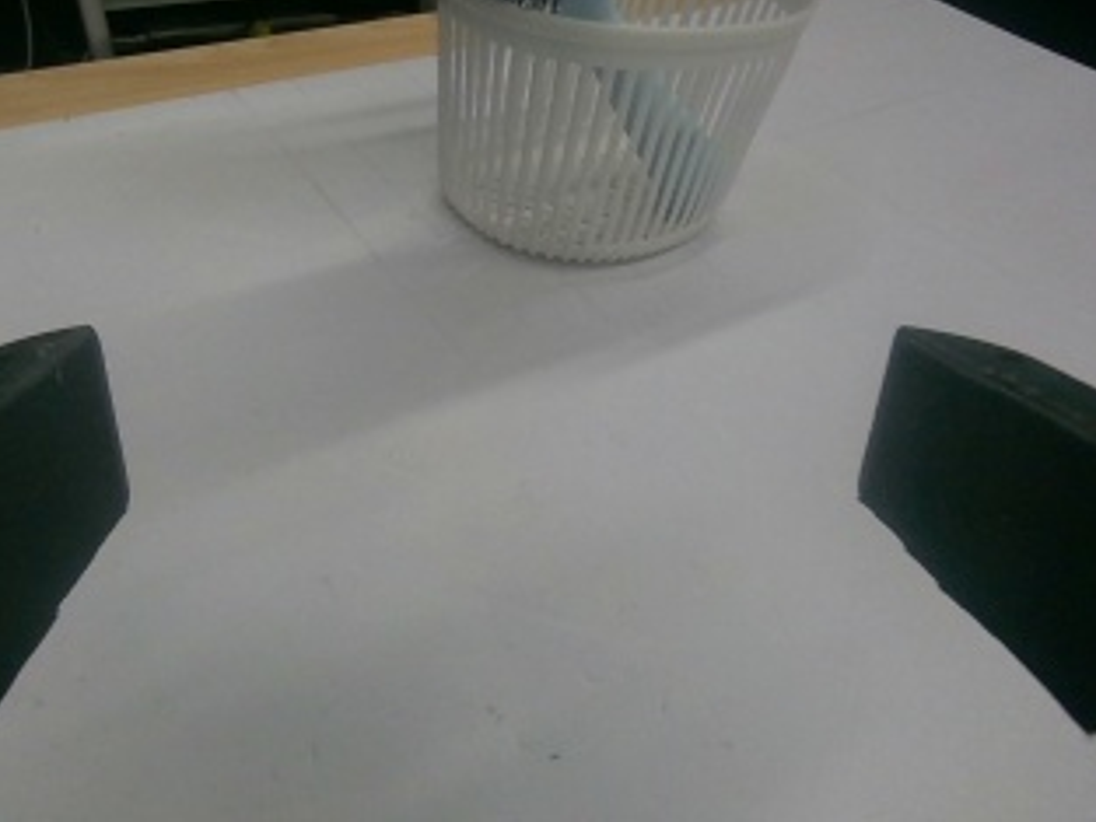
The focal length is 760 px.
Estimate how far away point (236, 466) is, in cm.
21.9
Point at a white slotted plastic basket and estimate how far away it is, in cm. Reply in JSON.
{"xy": [600, 110], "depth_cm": 25.0}
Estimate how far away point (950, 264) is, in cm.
33.2
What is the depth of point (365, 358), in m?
0.255
